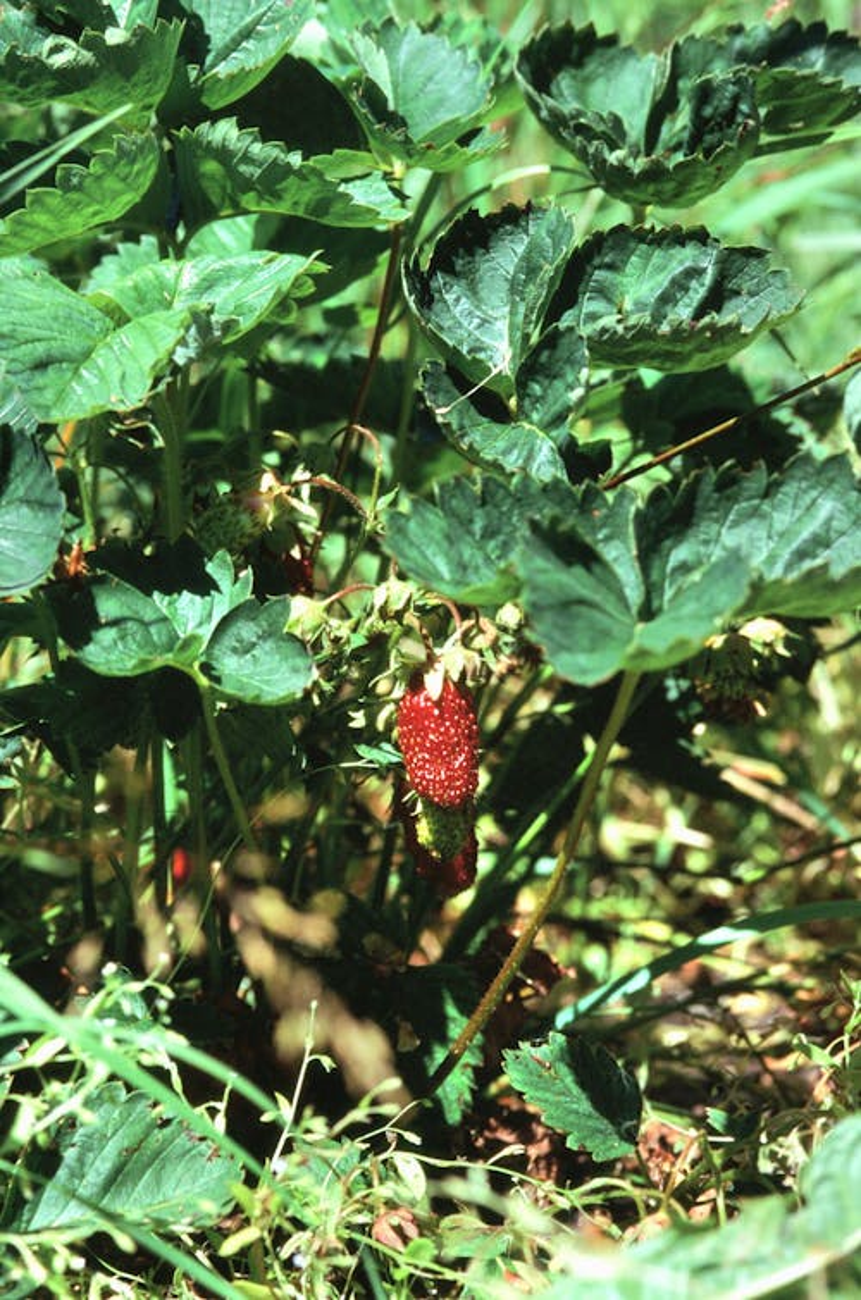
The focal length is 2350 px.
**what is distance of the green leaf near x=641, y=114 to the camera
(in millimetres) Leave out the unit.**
575

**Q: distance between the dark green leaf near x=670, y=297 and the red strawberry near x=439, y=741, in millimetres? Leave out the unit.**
111

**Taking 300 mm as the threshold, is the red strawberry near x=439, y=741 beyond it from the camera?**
Yep

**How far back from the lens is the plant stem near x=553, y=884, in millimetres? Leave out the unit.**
495

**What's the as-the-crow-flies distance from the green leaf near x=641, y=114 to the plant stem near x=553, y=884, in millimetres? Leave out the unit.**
199

